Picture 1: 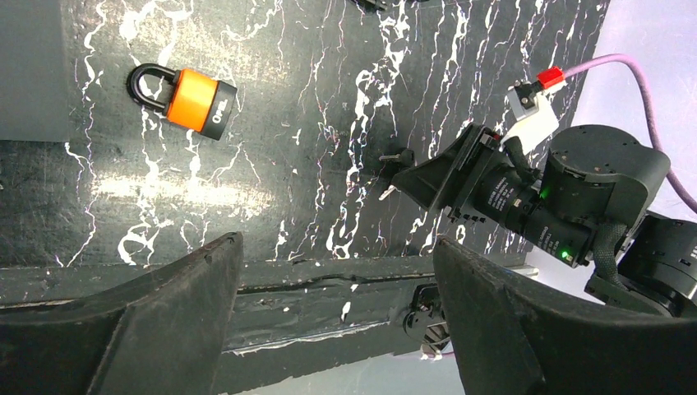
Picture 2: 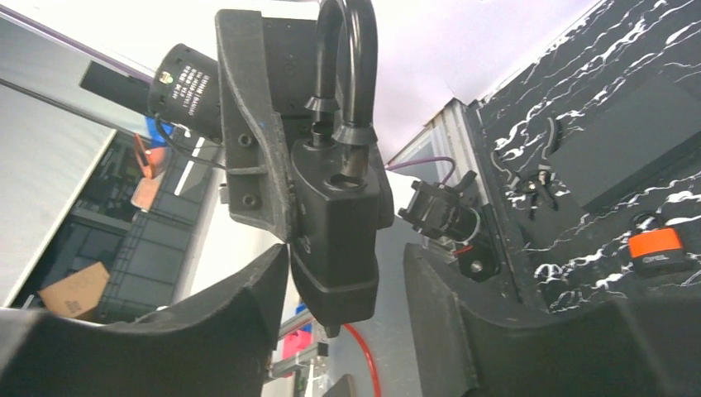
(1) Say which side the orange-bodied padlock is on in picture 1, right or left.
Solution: left
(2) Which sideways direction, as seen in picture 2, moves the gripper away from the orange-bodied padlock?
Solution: left
